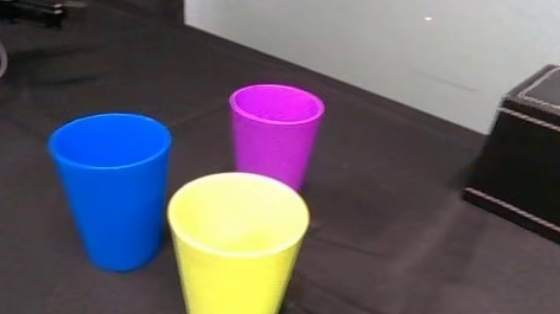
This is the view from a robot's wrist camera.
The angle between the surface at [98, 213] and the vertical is 9 degrees.
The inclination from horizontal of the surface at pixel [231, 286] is 82 degrees.
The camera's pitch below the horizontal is 30 degrees.
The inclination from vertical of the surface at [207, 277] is 8 degrees.
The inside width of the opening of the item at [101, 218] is 61 millimetres.
